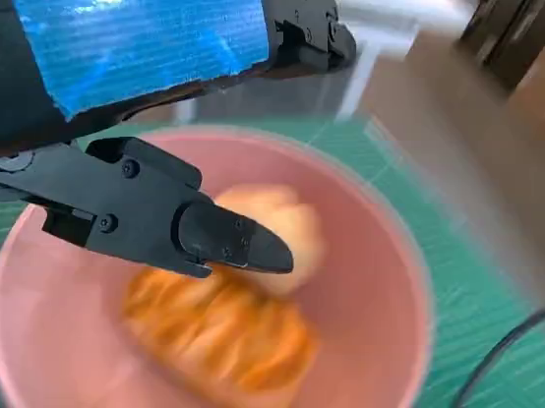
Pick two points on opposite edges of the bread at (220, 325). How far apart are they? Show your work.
Actual size ≈ 5.3 cm
Endpoints: (188, 384), (245, 280)
Size in the image = √((245 - 188)² + (384 - 280)²) = 119 px
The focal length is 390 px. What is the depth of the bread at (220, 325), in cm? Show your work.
Distance from the camera = focal length · actual size / size in the image = 390 · 5.3 / 119 = 17.4 cm
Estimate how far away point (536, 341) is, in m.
0.28
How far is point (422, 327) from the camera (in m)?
0.17
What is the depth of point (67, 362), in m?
0.15
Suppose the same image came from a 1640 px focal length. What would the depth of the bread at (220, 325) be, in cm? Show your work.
Distance from the camera = focal length · actual size / size in the image = 1640 · 5.3 / 119 = 73.0 cm
